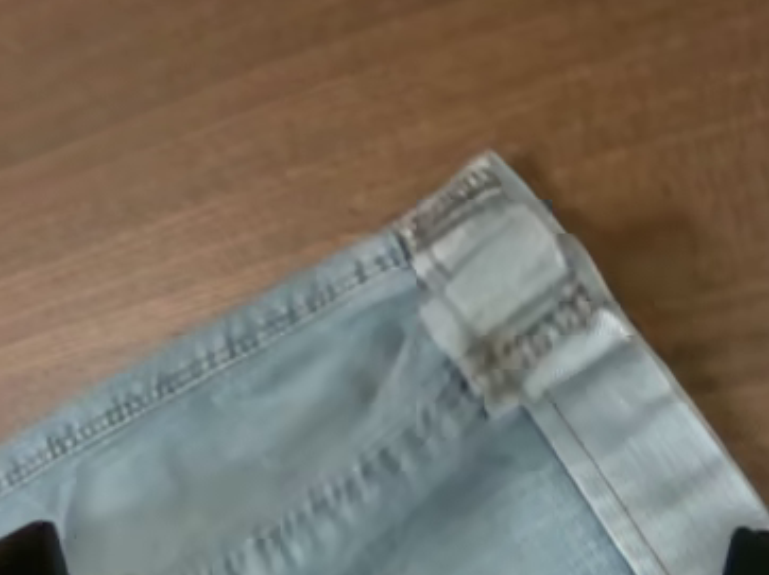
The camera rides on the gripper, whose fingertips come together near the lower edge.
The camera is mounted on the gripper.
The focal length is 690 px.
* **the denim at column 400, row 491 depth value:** 20 centimetres.
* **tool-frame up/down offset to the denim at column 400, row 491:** Down 6 centimetres.
